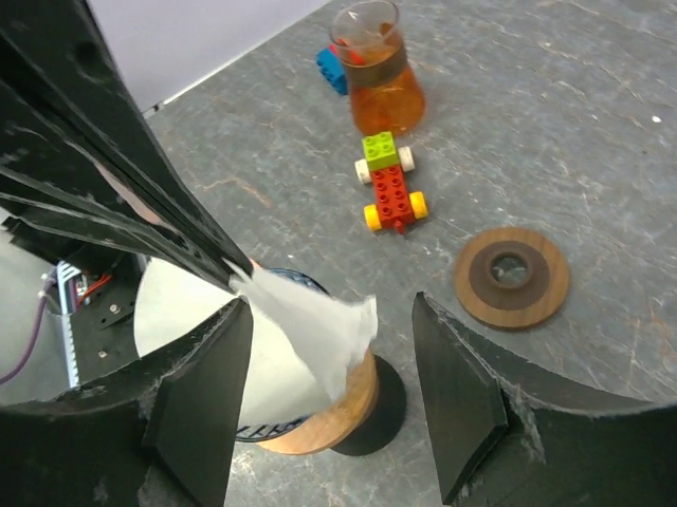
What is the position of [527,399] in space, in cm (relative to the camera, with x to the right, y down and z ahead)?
(2.8, 2.2, 6.8)

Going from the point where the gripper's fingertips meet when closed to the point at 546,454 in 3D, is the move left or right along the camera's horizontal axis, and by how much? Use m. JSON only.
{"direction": "right", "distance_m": 0.028}

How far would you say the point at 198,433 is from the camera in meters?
0.092

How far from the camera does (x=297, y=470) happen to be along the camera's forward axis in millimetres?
405

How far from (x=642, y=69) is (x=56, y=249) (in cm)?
65.5

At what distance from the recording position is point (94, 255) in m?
0.544

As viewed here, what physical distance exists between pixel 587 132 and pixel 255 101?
0.426 m

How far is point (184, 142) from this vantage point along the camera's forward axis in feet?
2.155

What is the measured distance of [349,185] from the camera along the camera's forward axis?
531 millimetres

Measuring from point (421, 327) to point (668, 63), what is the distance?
521 mm

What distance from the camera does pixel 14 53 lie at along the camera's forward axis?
0.097 meters

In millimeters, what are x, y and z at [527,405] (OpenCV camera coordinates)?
(27, 21, 64)

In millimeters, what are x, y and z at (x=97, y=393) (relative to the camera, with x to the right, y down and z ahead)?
(-39, 23, 73)

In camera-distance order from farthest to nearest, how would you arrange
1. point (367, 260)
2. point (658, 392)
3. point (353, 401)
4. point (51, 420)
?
point (367, 260) > point (658, 392) > point (353, 401) > point (51, 420)

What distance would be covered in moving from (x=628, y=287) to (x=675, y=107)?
0.206 meters

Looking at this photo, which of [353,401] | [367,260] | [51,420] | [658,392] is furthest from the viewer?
[367,260]

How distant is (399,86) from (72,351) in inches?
19.21

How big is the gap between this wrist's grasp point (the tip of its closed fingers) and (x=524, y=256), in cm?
30.9

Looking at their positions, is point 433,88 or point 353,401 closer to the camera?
point 353,401

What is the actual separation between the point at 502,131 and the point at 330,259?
0.773ft

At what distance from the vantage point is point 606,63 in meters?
0.502

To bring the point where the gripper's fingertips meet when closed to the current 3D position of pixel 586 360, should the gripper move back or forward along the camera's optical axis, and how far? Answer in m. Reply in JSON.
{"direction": "forward", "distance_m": 0.227}

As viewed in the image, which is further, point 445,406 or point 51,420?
point 445,406

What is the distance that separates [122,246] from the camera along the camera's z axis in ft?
0.521

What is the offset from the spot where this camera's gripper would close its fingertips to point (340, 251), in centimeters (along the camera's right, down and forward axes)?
(0.4, -1.9, 34.4)

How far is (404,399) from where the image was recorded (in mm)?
403

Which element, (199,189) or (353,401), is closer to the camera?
(353,401)
